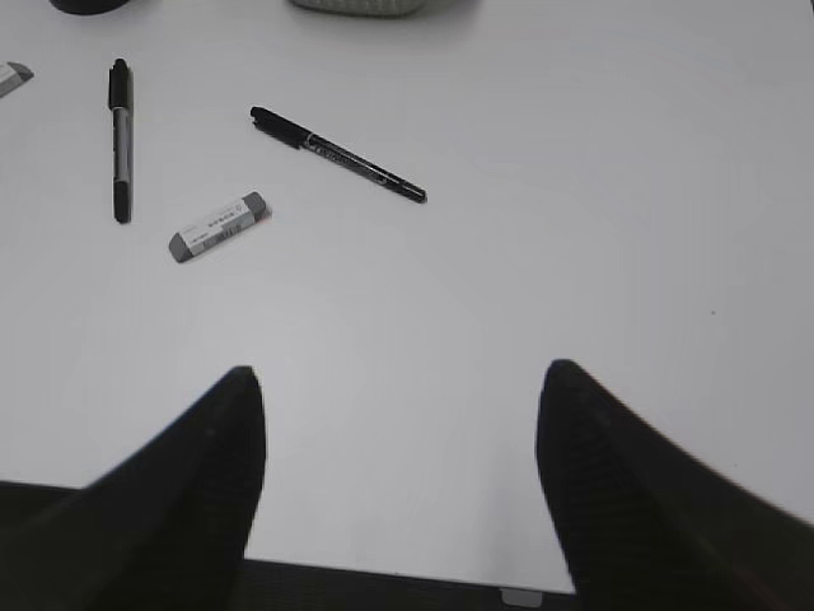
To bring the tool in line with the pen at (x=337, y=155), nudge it left.
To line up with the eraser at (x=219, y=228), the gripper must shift left.
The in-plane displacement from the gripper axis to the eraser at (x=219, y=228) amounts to 10.9 centimeters to the left and 5.7 centimeters down.
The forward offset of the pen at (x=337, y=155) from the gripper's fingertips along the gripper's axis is 31.8 centimeters.
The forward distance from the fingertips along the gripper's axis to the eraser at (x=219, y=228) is 26.9 centimeters.
